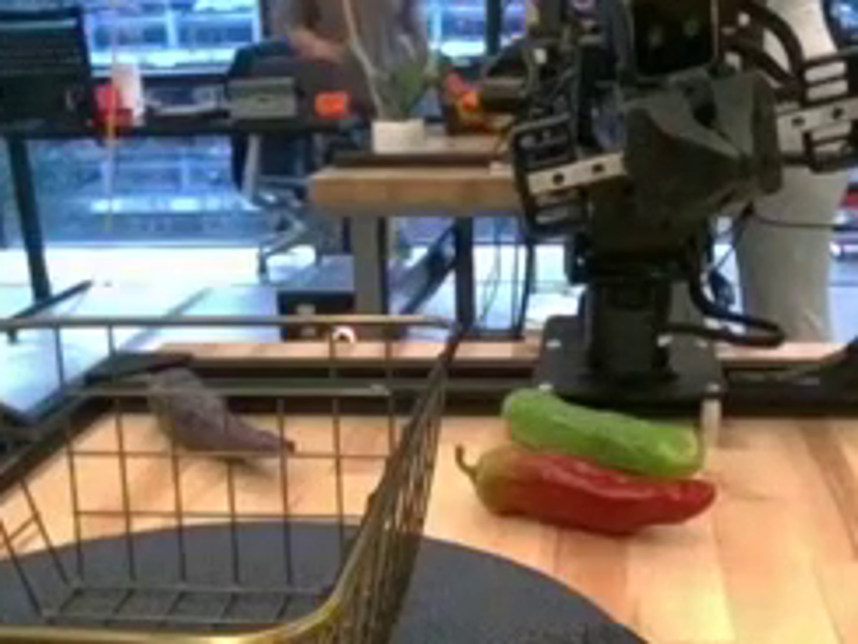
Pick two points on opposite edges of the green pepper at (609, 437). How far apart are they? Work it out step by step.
Real size ≈ 11.8 cm
Opposite edges: (501, 411), (702, 460)
Size in the image = sqrt((702 - 501)^2 + (460 - 411)^2) = 207 px
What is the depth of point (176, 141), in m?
4.349
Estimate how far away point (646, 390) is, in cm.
73.5
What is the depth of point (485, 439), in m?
0.726
